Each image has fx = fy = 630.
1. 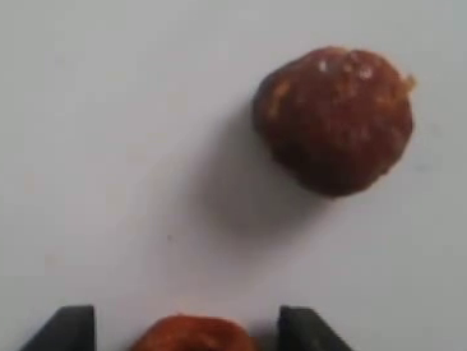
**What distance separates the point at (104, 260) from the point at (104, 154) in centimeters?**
2.2

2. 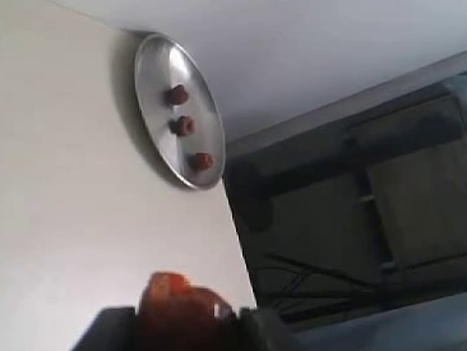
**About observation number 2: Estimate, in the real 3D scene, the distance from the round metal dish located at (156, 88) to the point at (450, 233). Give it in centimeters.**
306.2

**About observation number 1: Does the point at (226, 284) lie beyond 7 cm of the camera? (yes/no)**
Yes

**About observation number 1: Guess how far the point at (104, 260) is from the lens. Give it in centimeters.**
12.7

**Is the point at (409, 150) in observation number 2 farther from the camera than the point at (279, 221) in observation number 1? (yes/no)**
Yes

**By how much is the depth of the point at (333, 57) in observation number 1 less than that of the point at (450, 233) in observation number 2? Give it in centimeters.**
342.1

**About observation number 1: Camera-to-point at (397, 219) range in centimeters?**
13.1

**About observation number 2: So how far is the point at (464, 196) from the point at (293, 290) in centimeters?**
141.5

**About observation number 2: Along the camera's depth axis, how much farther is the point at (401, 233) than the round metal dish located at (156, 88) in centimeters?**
284.5

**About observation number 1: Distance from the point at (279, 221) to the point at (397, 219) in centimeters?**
2.4

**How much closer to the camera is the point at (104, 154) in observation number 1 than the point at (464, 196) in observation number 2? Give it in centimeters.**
340.5

